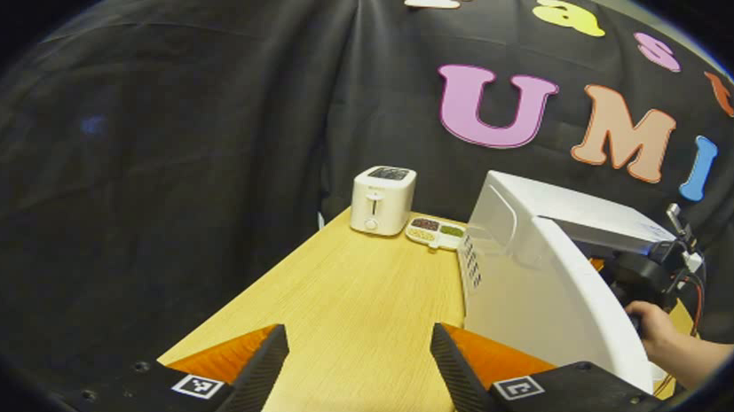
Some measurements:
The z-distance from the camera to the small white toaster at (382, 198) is 600 mm.
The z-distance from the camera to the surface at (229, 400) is 60 mm.
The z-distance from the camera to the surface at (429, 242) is 635 mm.
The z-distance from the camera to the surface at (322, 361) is 280 mm.
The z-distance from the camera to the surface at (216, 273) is 579 mm.
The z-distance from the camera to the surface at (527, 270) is 246 mm.
